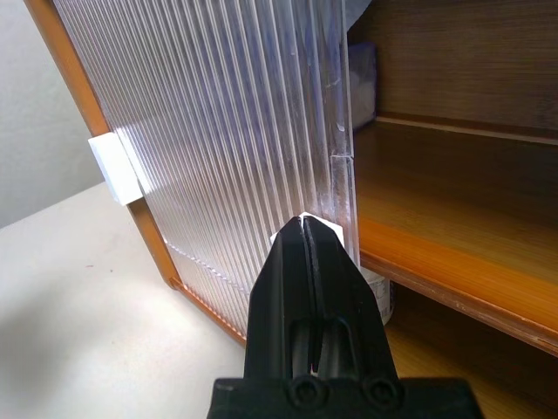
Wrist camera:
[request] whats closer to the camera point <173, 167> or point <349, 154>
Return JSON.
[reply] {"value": "point <349, 154>"}
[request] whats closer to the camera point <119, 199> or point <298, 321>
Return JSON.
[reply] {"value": "point <298, 321>"}
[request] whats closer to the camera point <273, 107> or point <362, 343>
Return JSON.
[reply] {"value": "point <362, 343>"}
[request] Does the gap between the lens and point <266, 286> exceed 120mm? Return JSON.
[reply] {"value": false}
